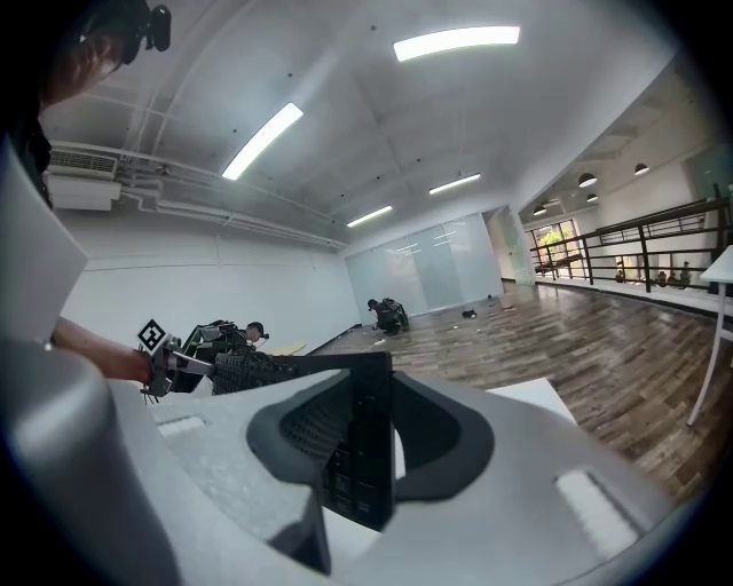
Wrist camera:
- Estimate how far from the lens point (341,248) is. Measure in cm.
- approximately 494.1 cm
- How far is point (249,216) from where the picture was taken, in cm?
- approximately 212.9 cm
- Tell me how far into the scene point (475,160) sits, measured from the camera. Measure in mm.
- approximately 3100 mm
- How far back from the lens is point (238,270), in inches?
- approximately 92.3 in
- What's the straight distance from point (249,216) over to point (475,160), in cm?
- approximately 468.5 cm
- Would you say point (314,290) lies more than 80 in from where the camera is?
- yes
